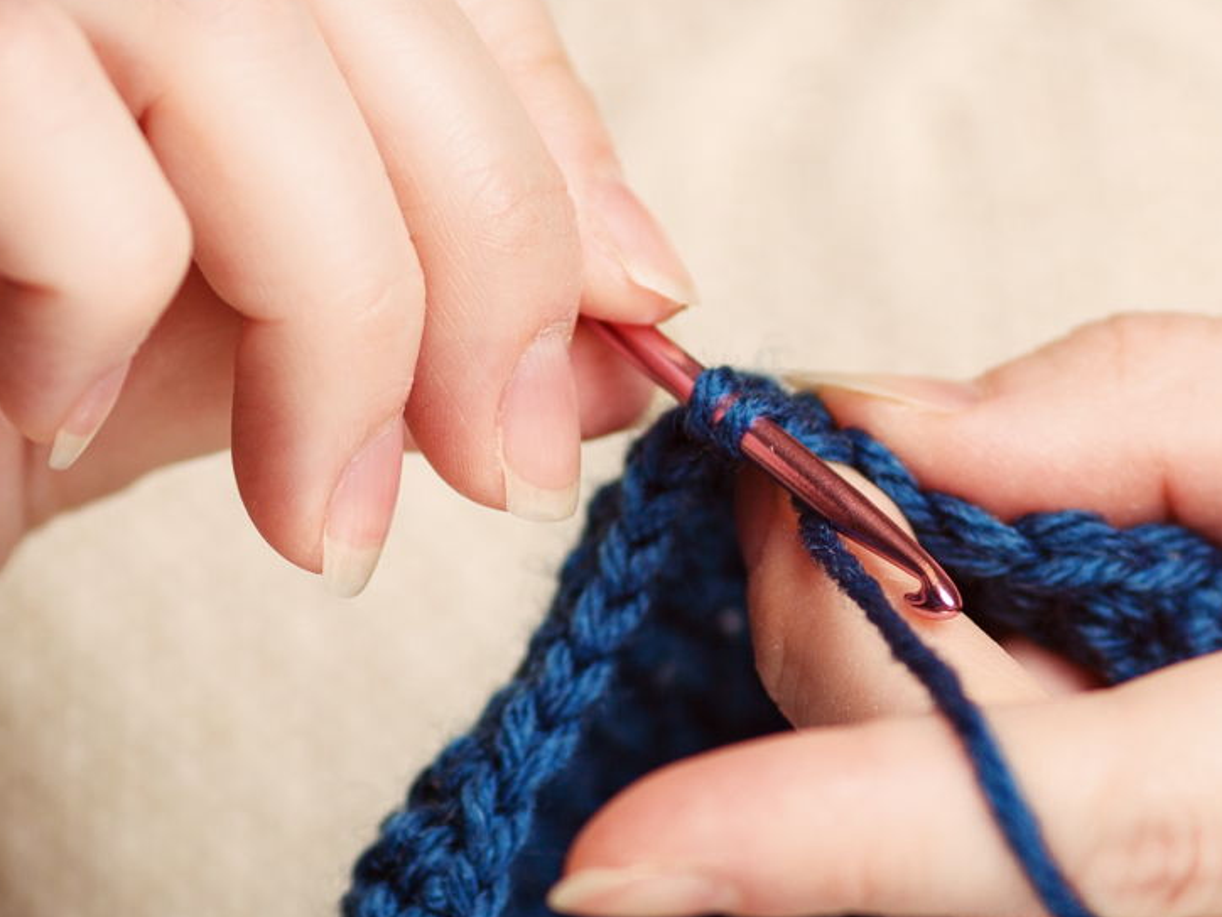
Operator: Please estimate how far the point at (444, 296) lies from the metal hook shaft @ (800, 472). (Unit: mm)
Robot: Around 30 mm.
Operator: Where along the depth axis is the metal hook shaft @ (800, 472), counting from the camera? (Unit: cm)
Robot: Around 17.5 cm.
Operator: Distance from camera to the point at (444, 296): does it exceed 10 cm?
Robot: Yes.
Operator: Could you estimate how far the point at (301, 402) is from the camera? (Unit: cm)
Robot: Around 17.3 cm.
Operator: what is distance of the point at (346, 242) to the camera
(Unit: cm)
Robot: Around 16.6 cm.
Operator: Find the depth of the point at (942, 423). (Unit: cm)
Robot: Around 18.8 cm.
